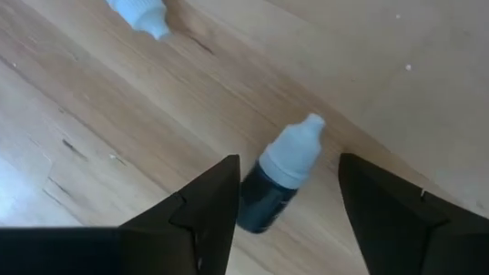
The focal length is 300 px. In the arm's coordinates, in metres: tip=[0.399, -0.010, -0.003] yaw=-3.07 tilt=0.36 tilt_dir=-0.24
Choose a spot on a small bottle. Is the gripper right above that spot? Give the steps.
Small bottle: at (271, 182)
Spot straight below the gripper: (294, 167)
Offset right in the picture ≈ -0.006 m
Offset up in the picture ≈ -0.006 m
Picture right, in the arm's axes = (cos(yaw), sin(yaw)) = (cos(-3.07), sin(-3.07)) = (-0.997, -0.072)
Picture up, in the arm's axes = (-sin(yaw), cos(yaw)) = (0.072, -0.997)
Move = offset right · picture right + offset up · picture up = -0.006 · (-0.997, -0.072) + (-0.006) · (0.072, -0.997) = (0.006, 0.006) m
Target = tip + move = (0.399, -0.010) + (0.006, 0.006) = (0.405, -0.004) m
Distance to move = √(0.006² + 0.006²) = 0.008 m
Lined up (within 0.02 m)? 0.008 < 0.02, so yes
